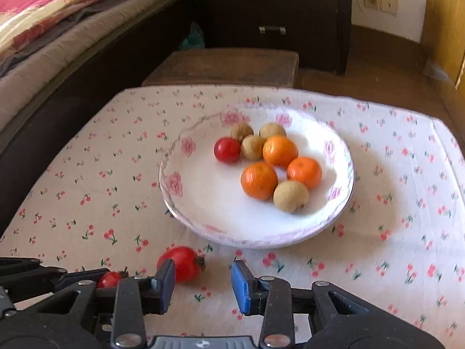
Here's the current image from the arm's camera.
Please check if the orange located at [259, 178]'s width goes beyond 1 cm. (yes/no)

Yes

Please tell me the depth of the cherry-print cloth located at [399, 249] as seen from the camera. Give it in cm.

17.6 cm

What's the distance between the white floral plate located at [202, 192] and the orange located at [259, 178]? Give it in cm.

6.0 cm

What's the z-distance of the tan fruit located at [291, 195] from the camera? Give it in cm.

20.1 cm

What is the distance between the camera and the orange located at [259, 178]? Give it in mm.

216 mm

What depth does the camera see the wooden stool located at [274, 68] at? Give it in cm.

38.1 cm

